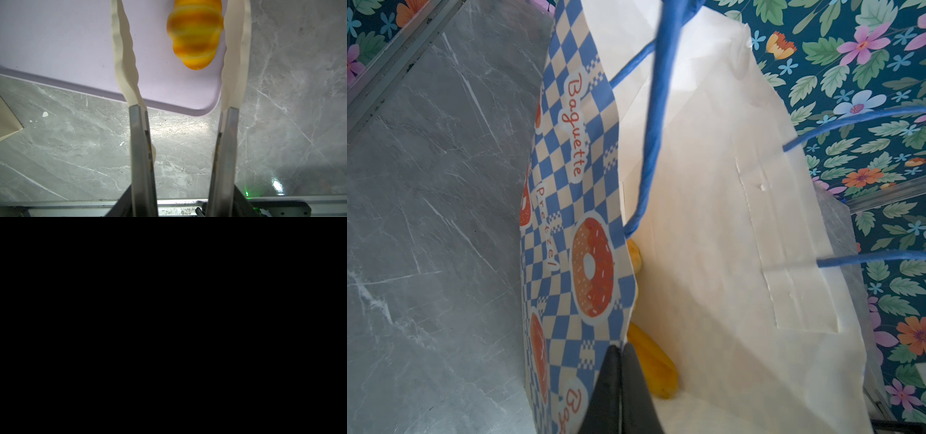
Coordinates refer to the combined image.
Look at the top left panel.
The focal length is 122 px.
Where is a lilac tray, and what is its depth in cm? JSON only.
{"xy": [56, 46], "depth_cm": 18.7}
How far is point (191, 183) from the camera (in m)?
0.239
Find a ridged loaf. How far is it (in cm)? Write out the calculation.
Pixel: (195, 35)
Edge pixels: (168, 35), (220, 35)
Size in pixels = 220 - 168 = 52 px
True size ≈ 6.0 cm
Distance from the camera = focal length × true size / size in pixels = 122 × 6.0 / 52 = 14.1 cm
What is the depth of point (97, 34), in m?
0.178
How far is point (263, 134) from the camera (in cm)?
20.5
